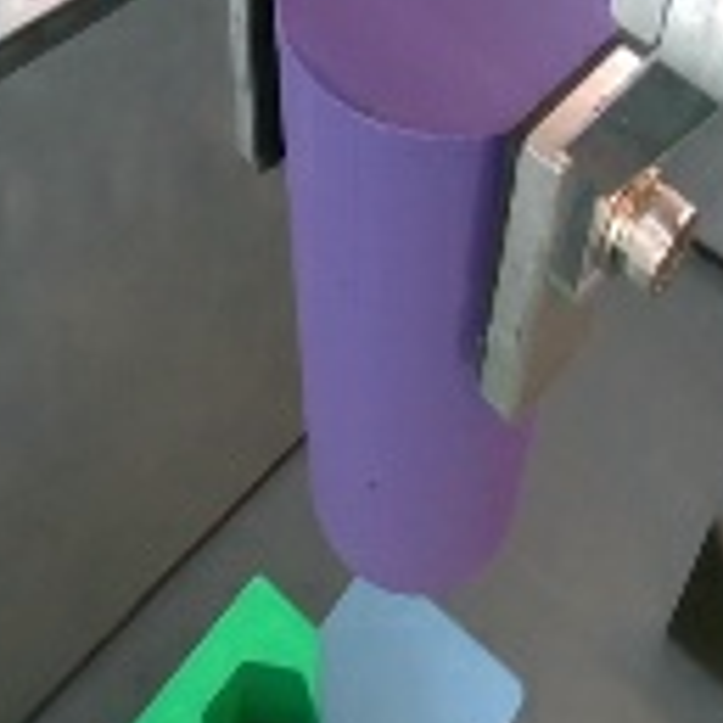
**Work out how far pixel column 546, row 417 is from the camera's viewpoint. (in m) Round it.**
About 0.55 meters

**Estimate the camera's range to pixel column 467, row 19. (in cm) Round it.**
About 13 centimeters

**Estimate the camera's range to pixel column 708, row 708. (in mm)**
About 445 millimeters

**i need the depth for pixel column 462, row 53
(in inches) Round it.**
About 5 inches

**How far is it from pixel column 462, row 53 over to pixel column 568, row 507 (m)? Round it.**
About 0.41 meters

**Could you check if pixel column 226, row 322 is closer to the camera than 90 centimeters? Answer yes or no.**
Yes

